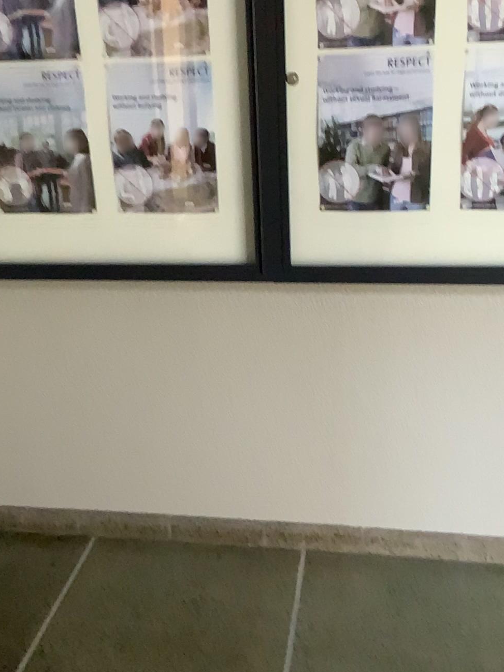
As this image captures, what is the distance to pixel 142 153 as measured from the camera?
7.53 ft

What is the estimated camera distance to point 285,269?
2.36 meters

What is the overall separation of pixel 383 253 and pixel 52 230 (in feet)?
3.17

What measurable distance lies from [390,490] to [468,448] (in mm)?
272

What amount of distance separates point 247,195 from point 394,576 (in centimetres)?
119

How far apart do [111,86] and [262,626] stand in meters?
1.53

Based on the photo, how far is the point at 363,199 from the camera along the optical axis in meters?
2.25

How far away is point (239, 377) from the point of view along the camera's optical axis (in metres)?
2.51

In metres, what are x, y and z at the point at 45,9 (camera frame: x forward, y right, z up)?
(2.18, -0.56, 0.89)

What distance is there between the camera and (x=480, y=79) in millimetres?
2086

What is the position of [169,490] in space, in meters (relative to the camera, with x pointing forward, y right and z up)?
(2.69, -0.26, -0.49)

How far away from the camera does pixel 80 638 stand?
7.52ft

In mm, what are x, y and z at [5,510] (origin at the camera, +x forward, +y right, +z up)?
(2804, -818, -577)

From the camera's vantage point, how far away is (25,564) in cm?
260

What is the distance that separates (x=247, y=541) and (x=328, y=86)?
1.41 m

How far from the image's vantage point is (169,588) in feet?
8.14

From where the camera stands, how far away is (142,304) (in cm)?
247

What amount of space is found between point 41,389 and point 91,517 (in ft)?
1.51
